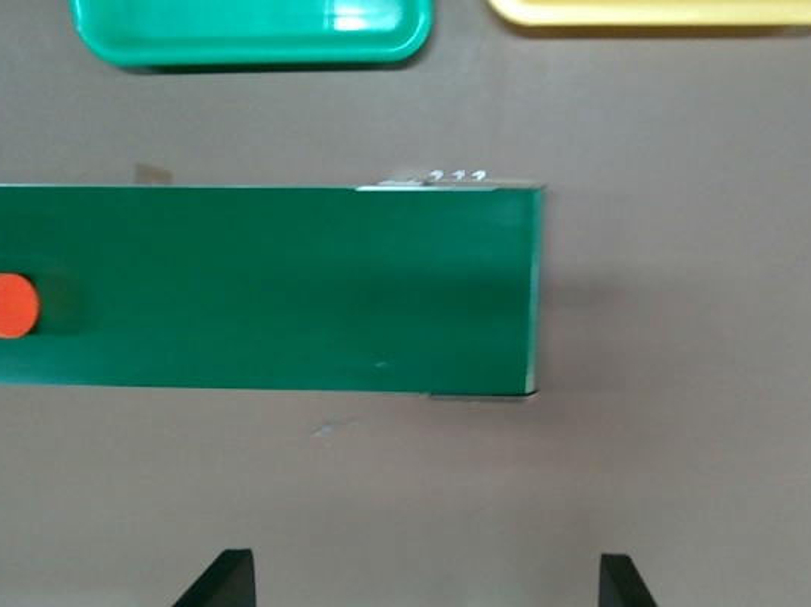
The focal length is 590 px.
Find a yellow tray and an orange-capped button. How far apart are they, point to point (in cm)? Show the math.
Yellow tray: pixel (591, 11), depth ~ 40.2 cm
Orange-capped button: pixel (9, 299), depth ~ 40.5 cm
Difference in the image plane ~ 45.0 cm
Depth difference = 40.5 - 40.2 = 0.3 cm
Straight-line distance = sqrt(difference in the image plane**2 + depth difference**2) = sqrt(45.0**2 + 0.3**2) = 45.0 cm
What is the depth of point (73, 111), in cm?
45.3
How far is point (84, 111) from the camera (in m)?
0.453
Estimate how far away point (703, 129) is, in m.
0.440
